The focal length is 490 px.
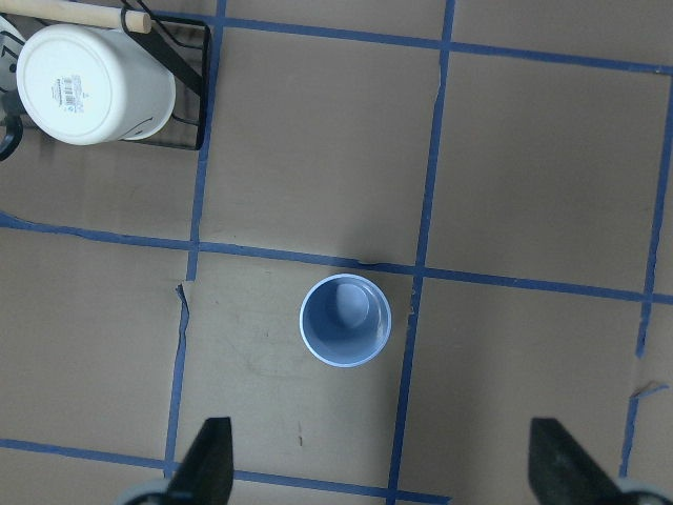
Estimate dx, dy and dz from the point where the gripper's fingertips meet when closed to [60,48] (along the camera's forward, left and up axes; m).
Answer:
(0.194, 0.217, 0.207)

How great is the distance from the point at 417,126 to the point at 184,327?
329 millimetres

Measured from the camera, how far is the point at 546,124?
20.12 inches

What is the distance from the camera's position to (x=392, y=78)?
20.23 inches

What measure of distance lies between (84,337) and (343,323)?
28.1cm

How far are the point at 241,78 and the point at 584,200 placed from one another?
385 millimetres

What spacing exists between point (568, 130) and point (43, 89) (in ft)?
1.593

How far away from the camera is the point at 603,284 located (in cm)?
51.3

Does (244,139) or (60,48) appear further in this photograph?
(244,139)

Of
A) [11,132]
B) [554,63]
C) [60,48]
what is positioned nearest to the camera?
[60,48]

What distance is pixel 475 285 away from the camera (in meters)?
0.516

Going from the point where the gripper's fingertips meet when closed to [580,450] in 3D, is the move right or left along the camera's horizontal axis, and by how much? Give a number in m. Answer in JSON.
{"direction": "right", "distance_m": 0.049}

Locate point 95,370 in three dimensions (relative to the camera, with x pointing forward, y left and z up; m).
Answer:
(0.527, 0.267, -0.129)

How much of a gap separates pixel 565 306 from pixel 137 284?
0.457 m

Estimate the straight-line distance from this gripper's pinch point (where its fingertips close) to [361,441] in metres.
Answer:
0.390

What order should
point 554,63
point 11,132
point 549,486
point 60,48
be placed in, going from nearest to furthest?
point 549,486 → point 60,48 → point 11,132 → point 554,63

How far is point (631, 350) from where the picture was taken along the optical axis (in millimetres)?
513

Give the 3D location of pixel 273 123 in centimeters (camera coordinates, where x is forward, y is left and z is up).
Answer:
(51.8, 7.1, 13.6)

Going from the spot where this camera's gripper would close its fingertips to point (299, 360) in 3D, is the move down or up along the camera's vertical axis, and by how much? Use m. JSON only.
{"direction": "down", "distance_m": 0.058}

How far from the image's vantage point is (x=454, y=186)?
0.515m

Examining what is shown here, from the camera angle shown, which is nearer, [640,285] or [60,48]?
[60,48]

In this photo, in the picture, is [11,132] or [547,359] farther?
[547,359]

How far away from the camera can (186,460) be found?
0.120 metres

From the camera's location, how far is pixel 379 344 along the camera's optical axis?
425 mm

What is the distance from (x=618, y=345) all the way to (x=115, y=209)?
556 mm

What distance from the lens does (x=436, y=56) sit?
512 mm

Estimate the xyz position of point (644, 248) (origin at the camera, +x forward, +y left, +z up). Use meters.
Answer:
(0.511, -0.319, 0.003)
